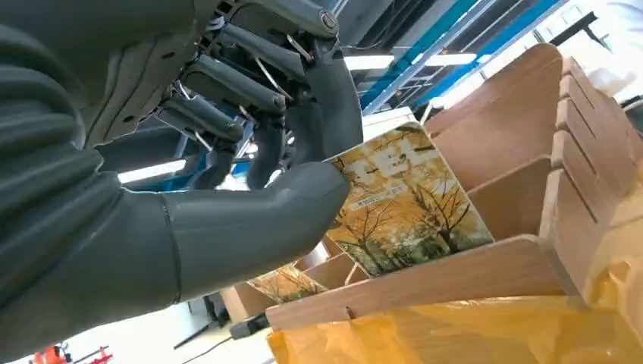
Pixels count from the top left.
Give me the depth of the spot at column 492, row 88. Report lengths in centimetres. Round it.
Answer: 21
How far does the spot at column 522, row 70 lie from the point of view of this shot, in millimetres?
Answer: 199
